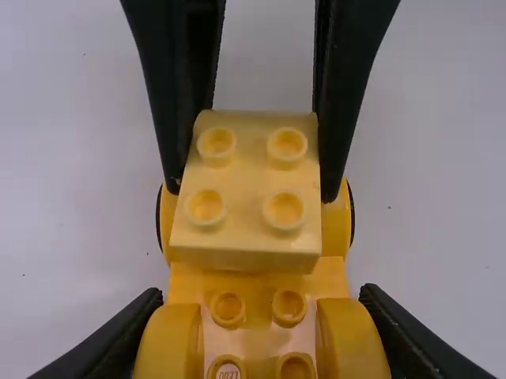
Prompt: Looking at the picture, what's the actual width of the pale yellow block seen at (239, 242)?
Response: ~3.3cm

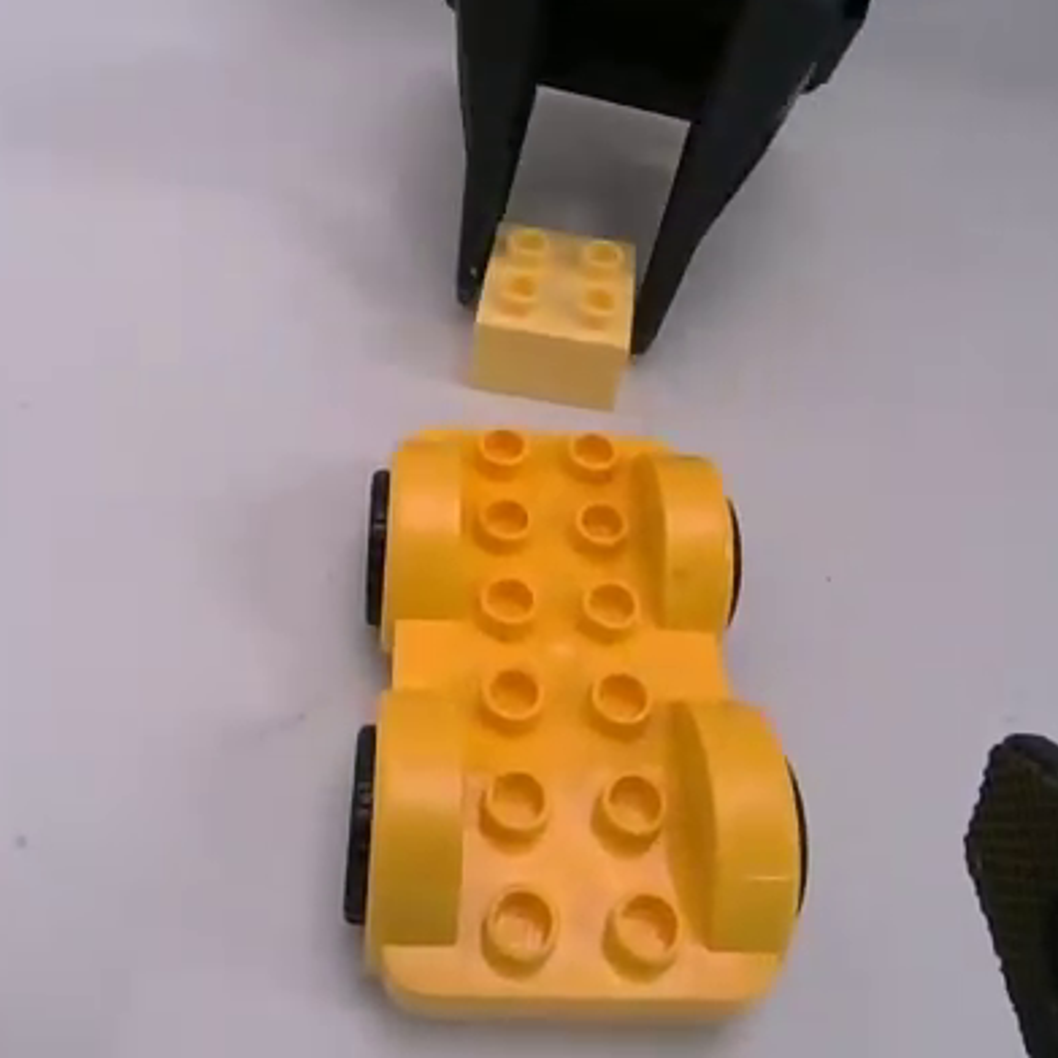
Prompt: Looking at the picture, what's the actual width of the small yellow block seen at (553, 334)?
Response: ~3.1cm

